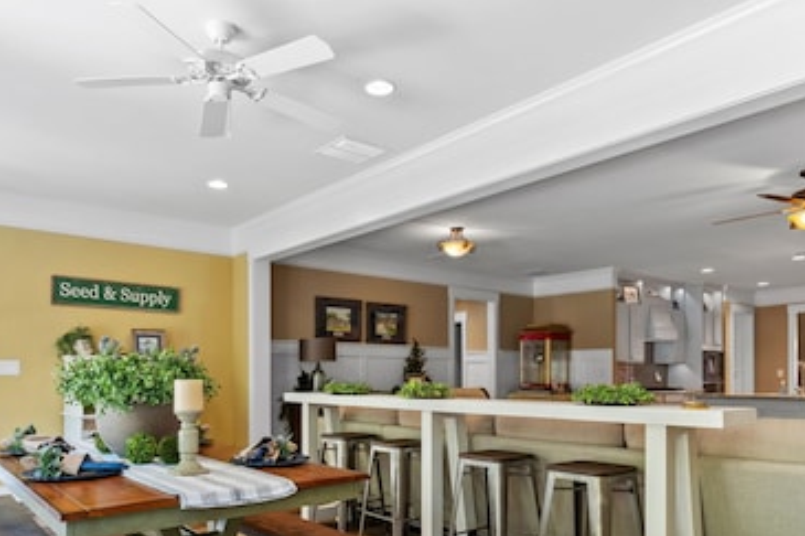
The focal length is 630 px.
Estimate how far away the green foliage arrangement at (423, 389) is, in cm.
391.4
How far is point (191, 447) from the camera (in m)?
2.342
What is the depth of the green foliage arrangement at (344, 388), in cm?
456.1
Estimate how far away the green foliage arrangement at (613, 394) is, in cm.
287.1
